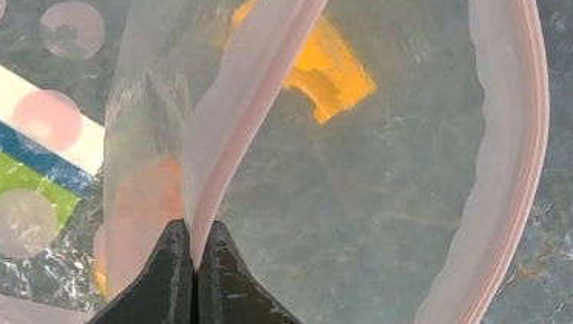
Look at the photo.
depth at point <45, 256>: 27.3 cm
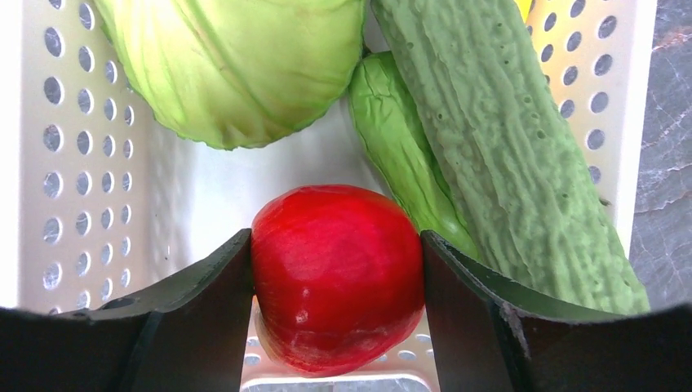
depth at point <516, 347>: 6.4 cm
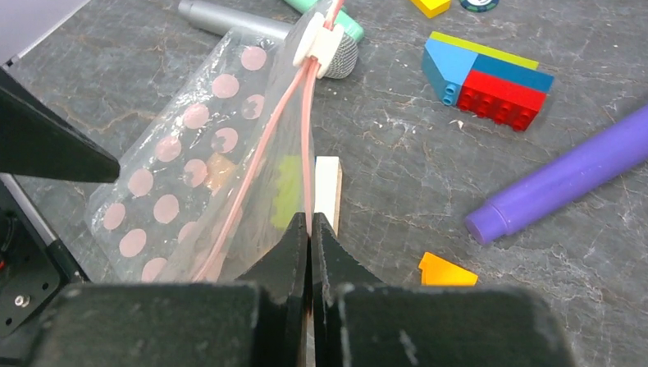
depth at point <556, 211>: 28.7 cm
